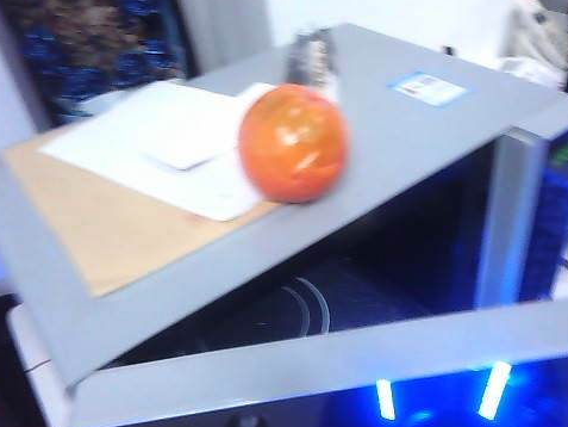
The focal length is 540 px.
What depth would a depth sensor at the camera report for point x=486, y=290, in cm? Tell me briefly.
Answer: 53.9 cm or so.
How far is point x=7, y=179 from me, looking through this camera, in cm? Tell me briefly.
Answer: Depth: 44.2 cm.
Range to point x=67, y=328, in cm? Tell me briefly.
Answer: Depth: 31.1 cm.
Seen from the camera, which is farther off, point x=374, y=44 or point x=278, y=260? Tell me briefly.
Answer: Point x=374, y=44 sits farther back.
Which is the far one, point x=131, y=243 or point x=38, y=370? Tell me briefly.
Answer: I think point x=38, y=370.
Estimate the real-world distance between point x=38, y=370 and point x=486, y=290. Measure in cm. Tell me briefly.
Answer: approx 51.3 cm
